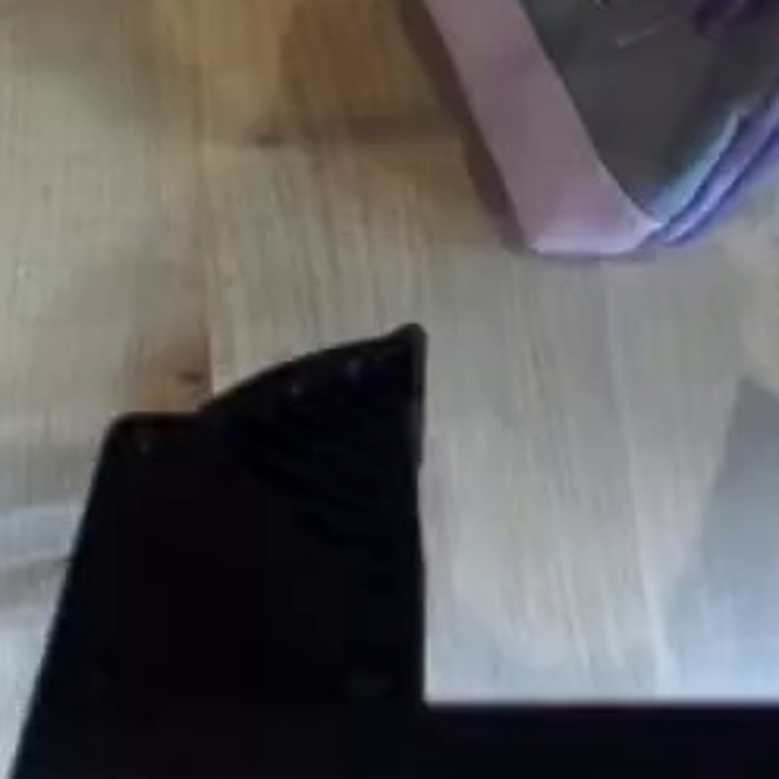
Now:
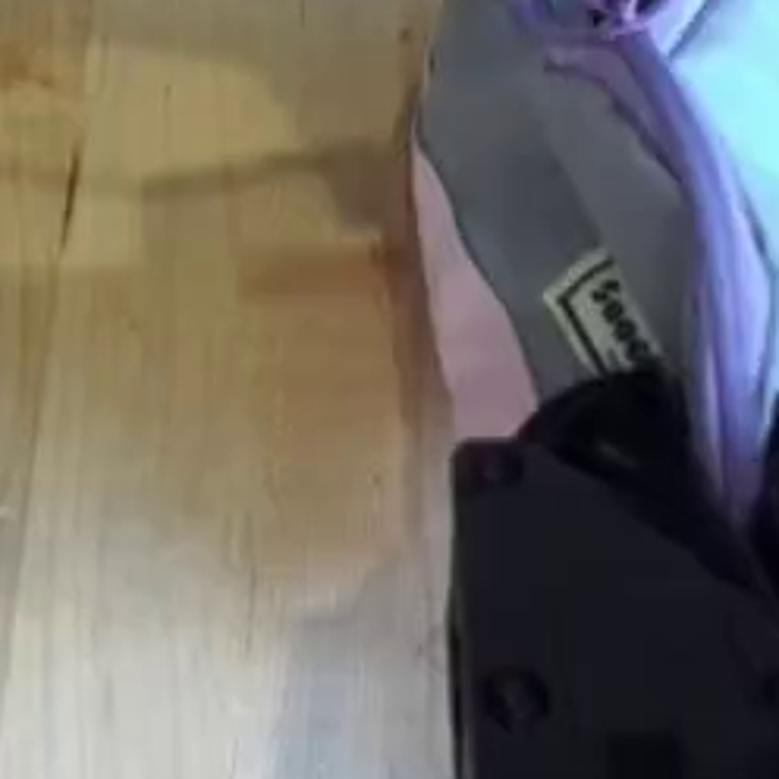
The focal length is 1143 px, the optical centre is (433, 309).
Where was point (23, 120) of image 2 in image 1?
out of view
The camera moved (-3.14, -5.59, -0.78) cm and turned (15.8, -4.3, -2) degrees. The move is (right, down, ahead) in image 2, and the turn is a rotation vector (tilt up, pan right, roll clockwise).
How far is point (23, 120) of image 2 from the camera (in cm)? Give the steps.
Match in image 1: out of view, so can't triangulate
Depth by eye ≈ 30.9 cm
